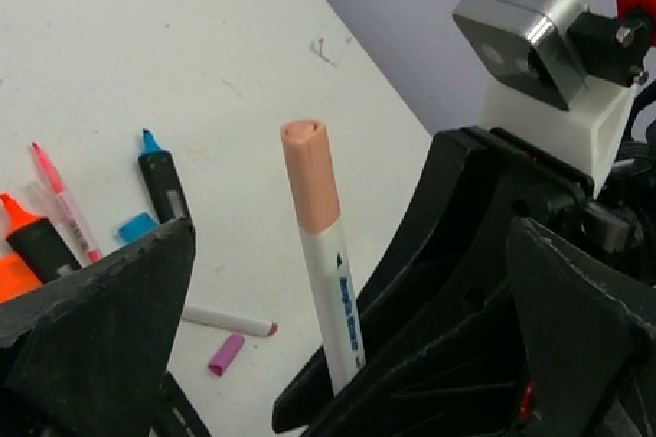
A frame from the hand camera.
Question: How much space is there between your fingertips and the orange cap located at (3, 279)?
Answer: That's about 29.9 cm.

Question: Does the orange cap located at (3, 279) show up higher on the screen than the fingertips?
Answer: No.

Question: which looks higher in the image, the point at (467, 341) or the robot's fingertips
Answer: The robot's fingertips are higher in the image.

